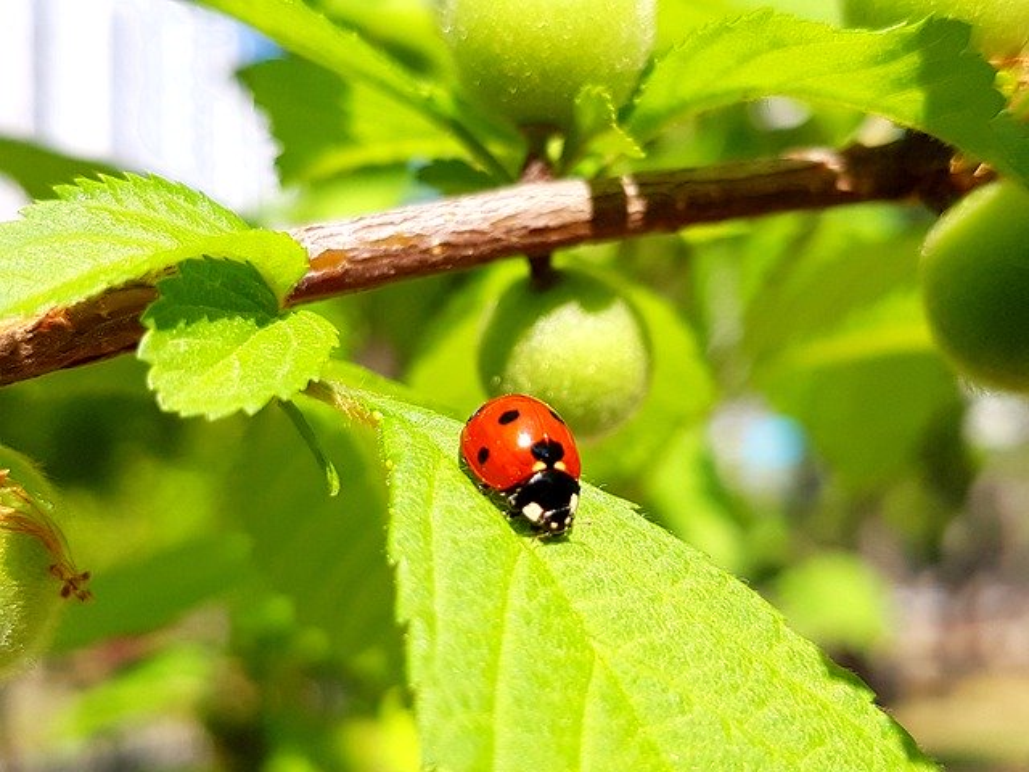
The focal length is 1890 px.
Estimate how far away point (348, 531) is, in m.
0.15
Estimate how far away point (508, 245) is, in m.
0.12
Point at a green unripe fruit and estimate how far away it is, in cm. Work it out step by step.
Location: (568, 351)
Endpoints: (492, 314), (647, 388)
Size in the image = √((647 − 492)² + (388 − 314)²) = 172 px
True size ≈ 1.2 cm
Depth = focal length × true size ÷ size in the image = 1890 × 1.2 ÷ 172 = 13.2 cm
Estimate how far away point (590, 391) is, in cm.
13.3
